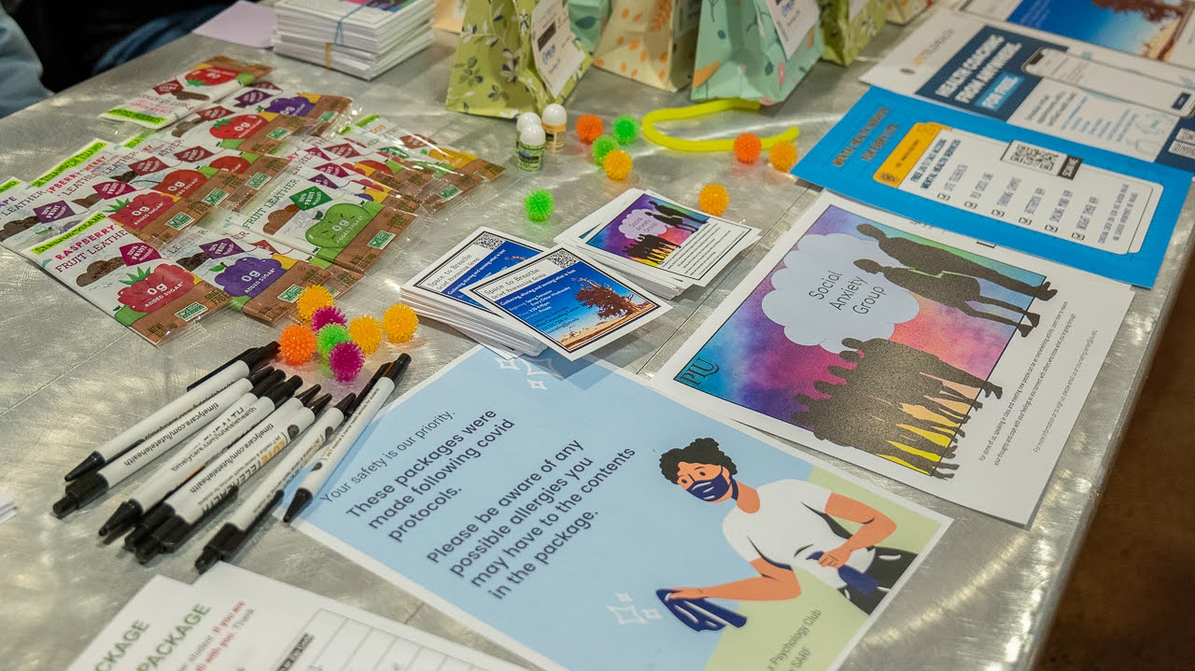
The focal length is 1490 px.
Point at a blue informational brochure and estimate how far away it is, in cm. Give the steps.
Position in the image: (1004, 183)
Edges: (822, 140), (1173, 230)
Span in the image = √((1173 − 822)² + (230 − 140)²) = 362 px
Physical span ≈ 27.2 cm
Depth = focal length × physical span / span in the image = 1490 × 27.2 / 362 = 112.0 cm
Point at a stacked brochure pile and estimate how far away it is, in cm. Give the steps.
Position in the image: (529, 298)
Edges: (410, 281), (664, 312)
Span in the image = √((664 − 410)² + (312 − 281)²) = 256 px
Physical span ≈ 16.1 cm
Depth = focal length × physical span / span in the image = 1490 × 16.1 / 256 = 93.7 cm
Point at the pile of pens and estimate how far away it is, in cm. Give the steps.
Position in the image: (224, 455)
Edges: (56, 515), (410, 359)
Span in the image = √((410 − 56)² + (515 − 359)²) = 387 px
Physical span ≈ 21.3 cm
Depth = focal length × physical span / span in the image = 1490 × 21.3 / 387 = 82.0 cm
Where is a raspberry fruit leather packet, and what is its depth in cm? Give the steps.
Position in the image: (127, 277)
Edges: (46, 242), (208, 313)
Span in the image = √((208 − 46)² + (313 − 242)²) = 177 px
Physical span ≈ 11.2 cm
Depth = focal length × physical span / span in the image = 1490 × 11.2 / 177 = 94.3 cm
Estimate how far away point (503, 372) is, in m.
0.904
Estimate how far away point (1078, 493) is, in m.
0.852
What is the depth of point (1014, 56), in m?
1.305
